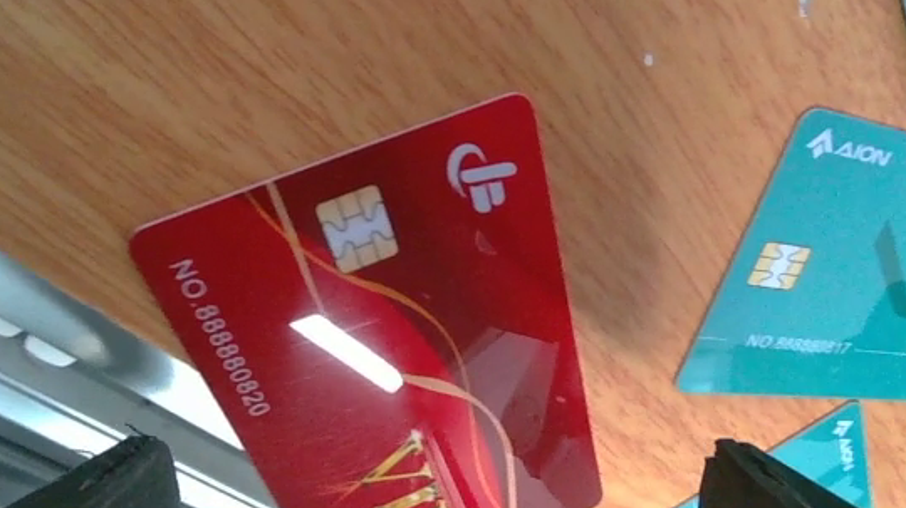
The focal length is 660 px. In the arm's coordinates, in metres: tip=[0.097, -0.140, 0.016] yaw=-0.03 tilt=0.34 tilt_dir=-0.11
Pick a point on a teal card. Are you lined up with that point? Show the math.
Teal card: pixel (827, 453)
Spot straight below the gripper: (414, 427)
Offset right in the image ≈ 0.094 m
Offset up in the image ≈ -0.032 m
Image right, in the arm's axes = (cos(yaw), sin(yaw)) = (cos(-0.03), sin(-0.03)) = (1.000, -0.030)
Image up, in the arm's axes = (-sin(yaw), cos(yaw)) = (0.030, 1.000)
Move = offset right × image right + offset up × image up = 0.094 × (1.000, -0.030) + (-0.032) × (0.030, 1.000) = (0.093, -0.035) m
New position = tip + move = (0.097, -0.140) + (0.093, -0.035) = (0.190, -0.175) m
Length of the move = √(0.093² + (-0.035)²) = 0.099 m
Lined up (within 0.02 m)? 0.099 ≥ 0.02, so no
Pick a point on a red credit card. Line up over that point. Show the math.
Red credit card: pixel (364, 302)
Spot straight below the gripper: (414, 427)
Offset right in the image ≈ -0.007 m
Offset up in the image ≈ 0.025 m
Image right, in the arm's axes = (cos(yaw), sin(yaw)) = (cos(-0.03), sin(-0.03)) = (1.000, -0.030)
Image up, in the arm's axes = (-sin(yaw), cos(yaw)) = (0.030, 1.000)
Move = offset right × image right + offset up × image up = -0.007 × (1.000, -0.030) + 0.025 × (0.030, 1.000) = (-0.006, 0.025) m
New position = tip + move = (0.097, -0.140) + (-0.006, 0.025) = (0.091, -0.115) m
Length of the move = √((-0.006)² + 0.025²) = 0.026 m
Lined up to begin with (within 0.02 m)? 0.026 ≥ 0.02, so no
